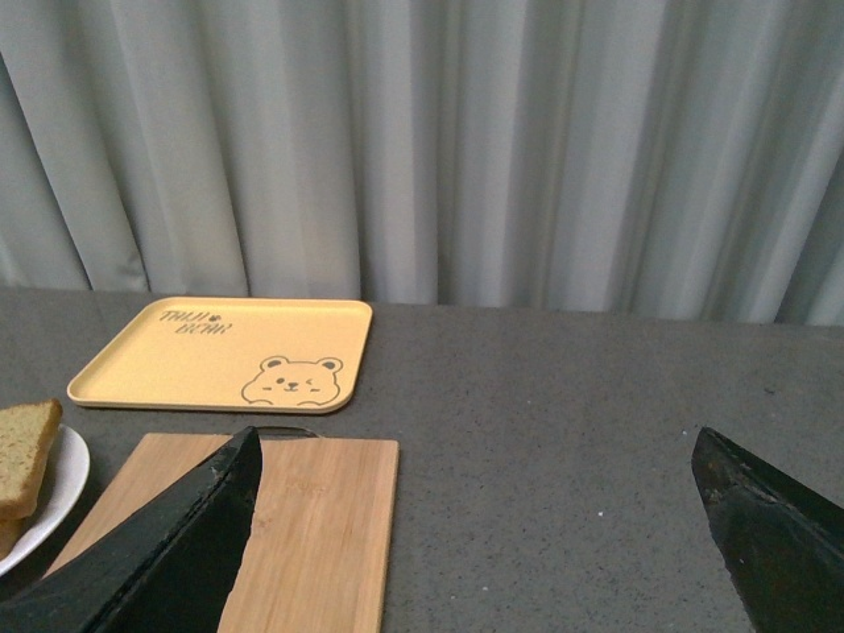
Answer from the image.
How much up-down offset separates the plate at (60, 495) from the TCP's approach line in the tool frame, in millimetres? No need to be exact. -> 259 millimetres down
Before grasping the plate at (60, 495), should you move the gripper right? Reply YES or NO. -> NO
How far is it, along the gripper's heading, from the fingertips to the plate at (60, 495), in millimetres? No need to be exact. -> 215 millimetres
